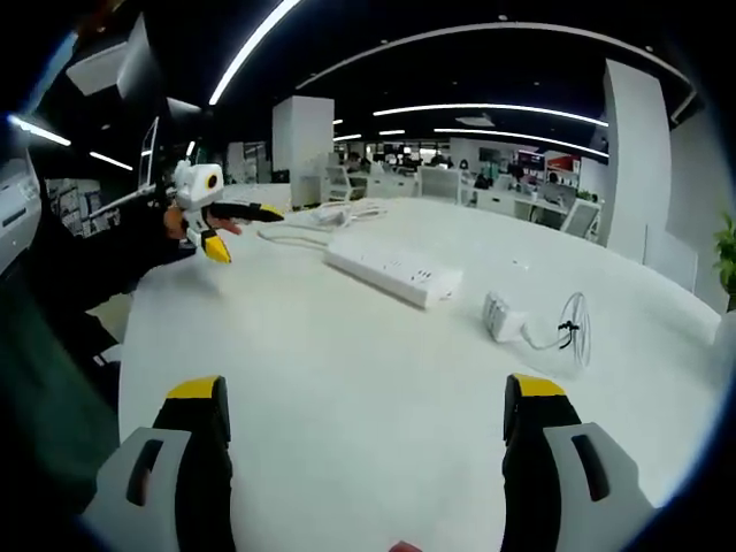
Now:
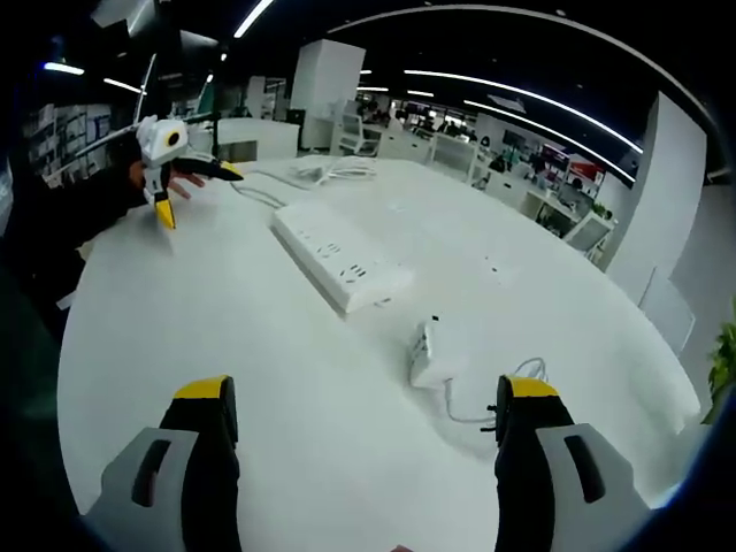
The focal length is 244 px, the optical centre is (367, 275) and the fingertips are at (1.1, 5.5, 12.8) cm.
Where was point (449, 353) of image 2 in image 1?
[517, 306]
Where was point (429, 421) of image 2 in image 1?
[518, 361]
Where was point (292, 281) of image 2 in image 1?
[367, 296]
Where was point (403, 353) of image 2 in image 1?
[481, 324]
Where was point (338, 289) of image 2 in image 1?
[413, 290]
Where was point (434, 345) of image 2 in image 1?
[503, 303]
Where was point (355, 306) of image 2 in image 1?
[431, 301]
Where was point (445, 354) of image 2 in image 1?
[515, 305]
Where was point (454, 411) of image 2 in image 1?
[536, 343]
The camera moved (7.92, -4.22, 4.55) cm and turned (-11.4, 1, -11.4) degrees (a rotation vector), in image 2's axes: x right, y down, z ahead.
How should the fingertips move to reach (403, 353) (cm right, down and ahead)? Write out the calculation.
Match in image 1: (481, 324)
Lens distortion: too large to triangulate
Estimated depth ≈ 21.0 cm
Right of the camera ≈ 3.2 cm
Down from the camera ≈ 7.0 cm
From the fingertips = (right, down, depth) − fingertips = (3.2, 7.0, 21.0) − (1.1, 5.5, 12.8) = (2.1, 1.5, 8.2) cm
If I closed now, would that point be between the fingertips? no
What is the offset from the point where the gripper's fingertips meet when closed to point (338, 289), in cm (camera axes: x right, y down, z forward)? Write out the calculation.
Match in image 1: (413, 290)
Lens distortion: small
With the camera's turn undone = (413, 290) rotated by (11.4, -1, 11.4) degrees = (410, 250)
Parallax in x = 410 − 338 = 72 px
Pixels from centre = 410 − 367 = 43 px
Depth = (focal length × move right − pixels from centre × move ahead) / parallax = (244 × 7.92 − 43 × 4.55) / 72 = (1932.48 − 195.65) / 72 = 1736.83 / 72 = 24.1 cm
Right of the camera = (x − centre x) × depth / focal length = (338 − 367) × 24.1 / 244 = -2.9 cm
Down from the camera = (y − centre y) × depth / focal length = (289 − 275) × 24.1 / 244 = 1.4 cm
From the fingertips = (right, down, depth) − fingertips = (-2.9, 1.4, 24.1) − (1.1, 5.5, 12.8) = (-4.0, -4.1, 11.3) cm
If I closed now, would that point be between the fingertips? no
